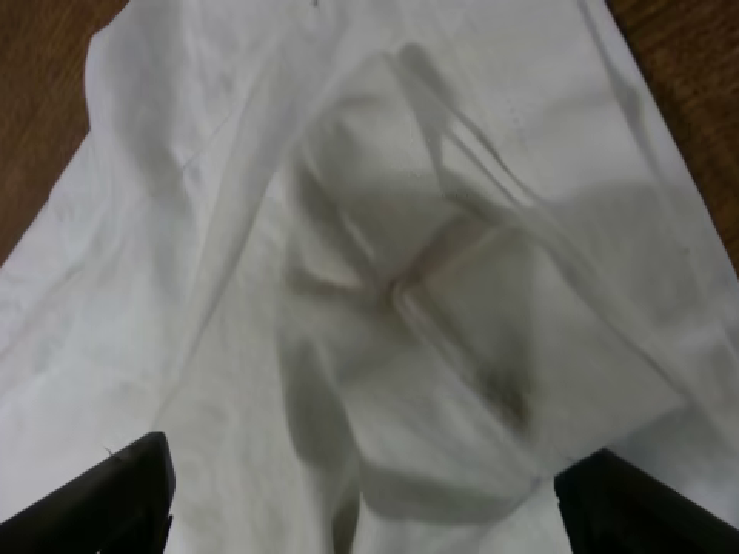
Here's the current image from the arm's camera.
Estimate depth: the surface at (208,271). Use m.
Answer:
That's 0.159 m.
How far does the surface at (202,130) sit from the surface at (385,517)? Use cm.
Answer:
I get 12.3 cm.
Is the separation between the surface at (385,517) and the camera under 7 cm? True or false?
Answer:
false
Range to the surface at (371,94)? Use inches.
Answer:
4.6 in or so.
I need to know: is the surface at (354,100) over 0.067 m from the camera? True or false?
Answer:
true
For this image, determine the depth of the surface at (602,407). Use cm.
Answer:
Roughly 10.3 cm.
